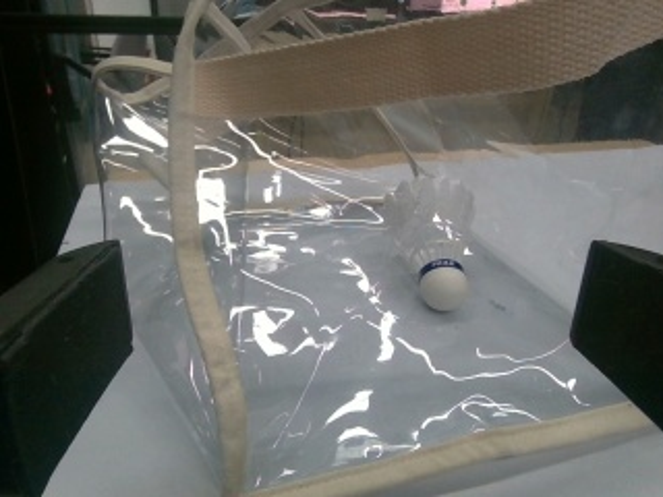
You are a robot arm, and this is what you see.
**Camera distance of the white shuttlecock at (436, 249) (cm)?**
30.6 centimetres

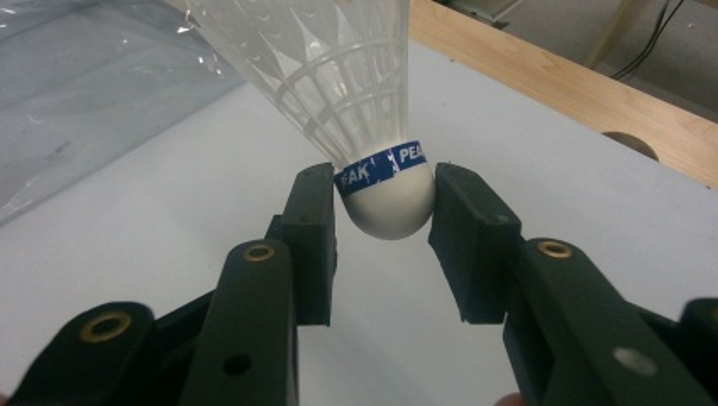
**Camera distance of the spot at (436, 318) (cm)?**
19.6 centimetres

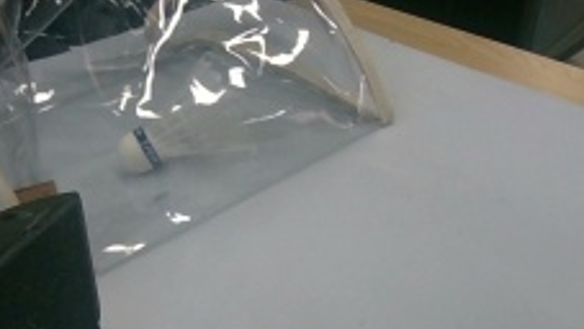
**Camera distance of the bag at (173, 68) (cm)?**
47.4 centimetres

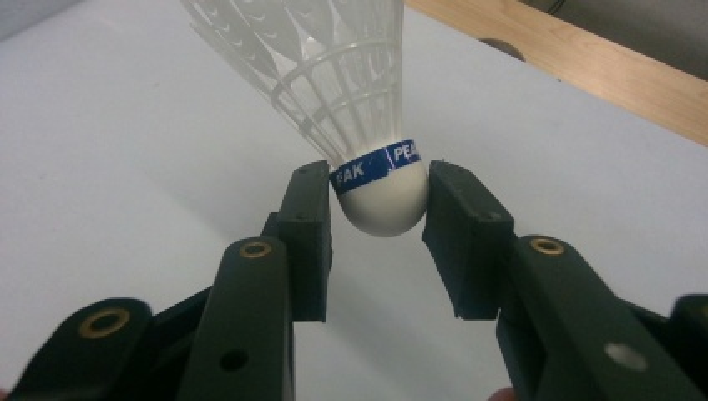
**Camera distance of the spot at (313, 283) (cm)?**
7.9 centimetres

